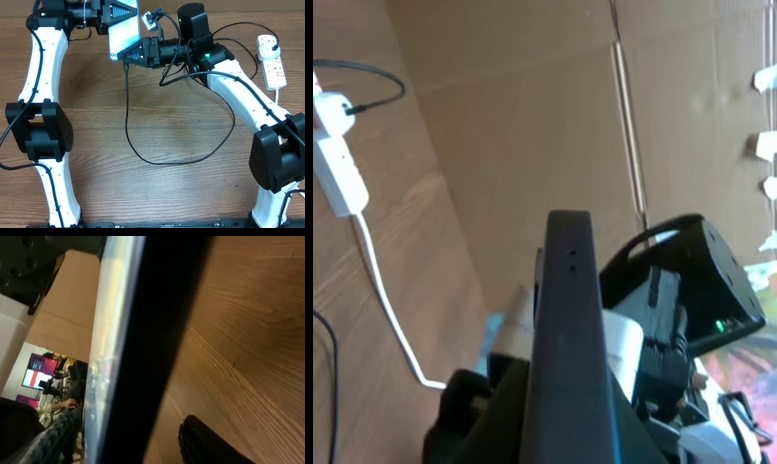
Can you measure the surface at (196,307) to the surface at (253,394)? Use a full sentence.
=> The direct distance between the surface at (196,307) and the surface at (253,394) works out to 11.7 inches.
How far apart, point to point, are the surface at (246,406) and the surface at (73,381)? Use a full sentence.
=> From the surface at (246,406) to the surface at (73,381) it is 103.9 inches.
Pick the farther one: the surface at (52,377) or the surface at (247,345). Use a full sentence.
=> For the surface at (52,377) versus the surface at (247,345), the deeper object is the surface at (52,377).
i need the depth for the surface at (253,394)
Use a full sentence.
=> The estimated depth of the surface at (253,394) from the camera is 13.9 inches.
